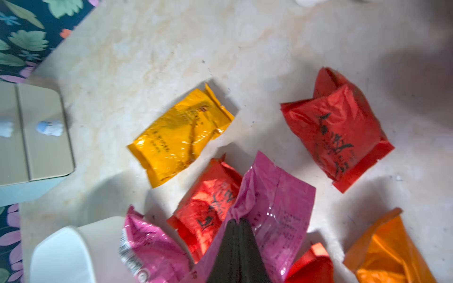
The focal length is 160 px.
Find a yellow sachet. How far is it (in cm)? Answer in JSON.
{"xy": [170, 144], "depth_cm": 16.0}
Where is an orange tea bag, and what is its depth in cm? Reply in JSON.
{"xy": [383, 257], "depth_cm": 10.9}
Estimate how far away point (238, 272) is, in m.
0.060
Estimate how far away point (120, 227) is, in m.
0.215
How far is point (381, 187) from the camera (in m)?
0.131
